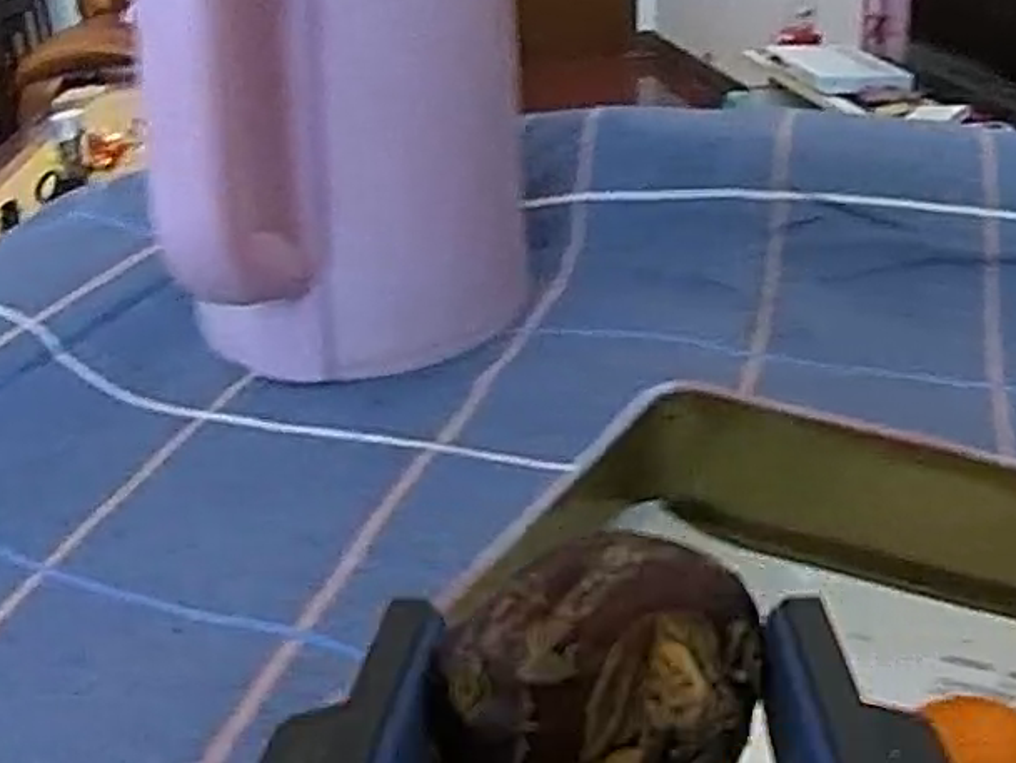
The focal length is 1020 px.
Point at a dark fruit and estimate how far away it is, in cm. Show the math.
Position in the image: (601, 690)
Edges: (438, 688), (758, 704)
Size in pixels = √((758 - 438)² + (704 - 688)²) = 320 px
Actual size ≈ 3.4 cm
Depth = focal length · actual size / size in pixels = 1020 · 3.4 / 320 = 10.8 cm
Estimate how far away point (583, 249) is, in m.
0.444
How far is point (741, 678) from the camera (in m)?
0.105
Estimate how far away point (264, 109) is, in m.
0.307
